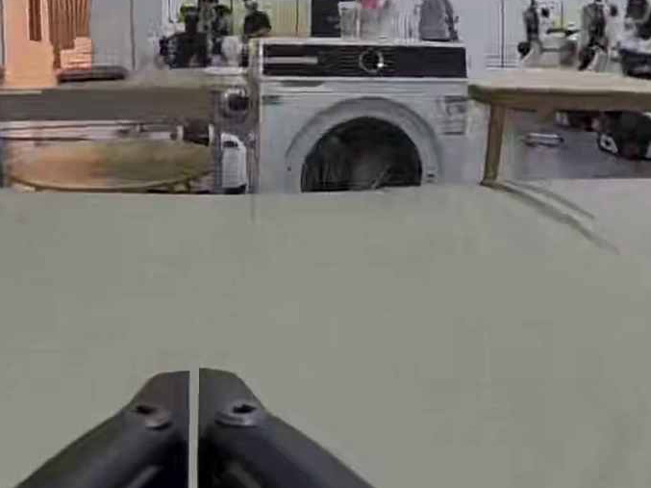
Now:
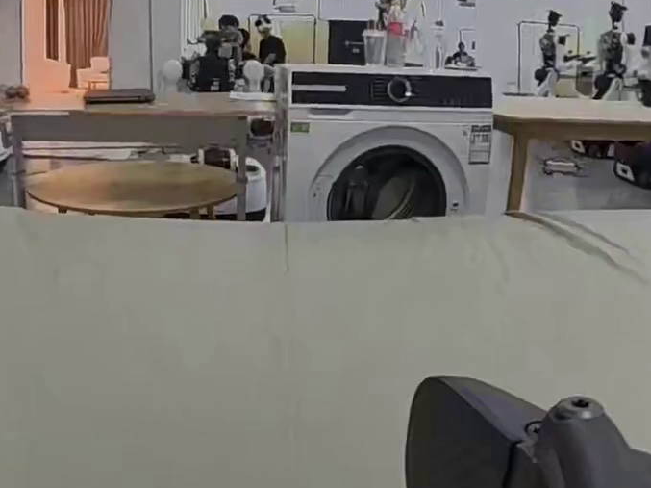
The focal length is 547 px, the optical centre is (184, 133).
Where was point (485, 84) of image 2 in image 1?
[459, 54]
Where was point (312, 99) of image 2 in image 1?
[284, 71]
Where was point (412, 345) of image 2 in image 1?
[379, 318]
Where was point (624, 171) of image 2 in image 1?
[607, 143]
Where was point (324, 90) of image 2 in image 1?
[296, 63]
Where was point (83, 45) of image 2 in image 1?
[66, 26]
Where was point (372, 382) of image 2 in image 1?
[337, 356]
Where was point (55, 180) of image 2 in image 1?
[33, 160]
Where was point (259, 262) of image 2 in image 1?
[226, 235]
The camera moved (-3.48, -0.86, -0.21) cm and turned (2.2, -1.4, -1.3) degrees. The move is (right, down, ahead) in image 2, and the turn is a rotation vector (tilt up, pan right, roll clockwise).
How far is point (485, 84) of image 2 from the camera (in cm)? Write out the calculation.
Same point in image 1: (459, 54)
Lens distortion: too large to triangulate
Depth by eye ~ 134.3 cm
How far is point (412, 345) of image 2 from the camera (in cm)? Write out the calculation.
Same point in image 1: (379, 318)
Lens distortion: too large to triangulate
Depth by eye ~ 53.0 cm
